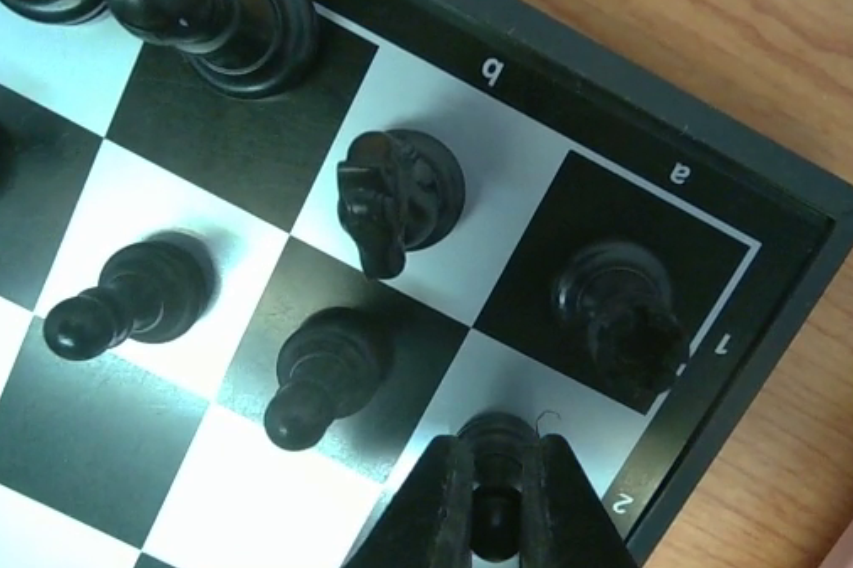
1. How long is the black pawn at (150, 292) please? [centimeters] Leave out the unit.
2.5
